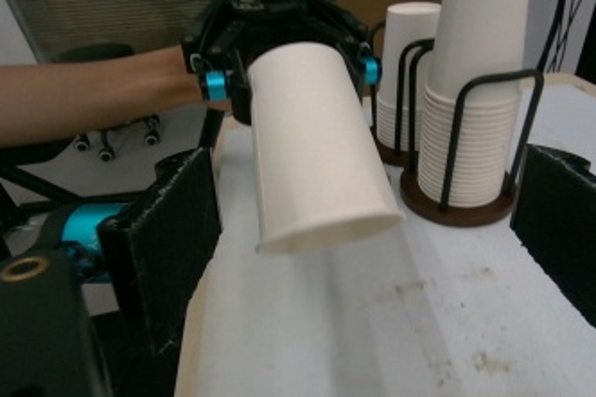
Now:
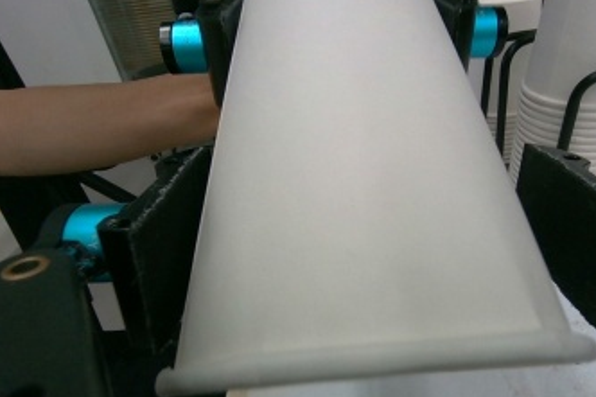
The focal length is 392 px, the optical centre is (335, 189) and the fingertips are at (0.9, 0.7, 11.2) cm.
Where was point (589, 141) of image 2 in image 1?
[475, 132]
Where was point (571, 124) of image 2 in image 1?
[459, 120]
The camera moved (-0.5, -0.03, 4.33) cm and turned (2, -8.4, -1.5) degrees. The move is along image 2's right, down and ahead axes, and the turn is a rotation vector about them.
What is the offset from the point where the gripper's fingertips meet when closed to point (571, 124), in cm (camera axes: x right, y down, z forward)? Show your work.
Match in image 1: (459, 120)
Lens distortion: small
Corrected for the turn = (459, 120) rotated by (-2, 8.4, 1.5) degrees = (527, 135)
Shift in x = 527 − 571 = -44 px
Pixels from centre = 527 − 335 = 192 px
Depth = (focal length × move right − pixels from centre × move ahead) ÷ shift = (392 × (-0.5) − 192 × 4.33) ÷ (-44) = (-196 − 831.36) ÷ (-44) = -1027.36 ÷ (-44) = 23.3 cm
Right of the camera ≈ 14.2 cm
Down from the camera ≈ -3.9 cm
From the fingertips = (right, down, depth) − fingertips = (14.2, -3.9, 23.3) − (0.9, 0.7, 11.2) = (13.3, -4.6, 12.1) cm
Would the fingertips close on that exact spot? no
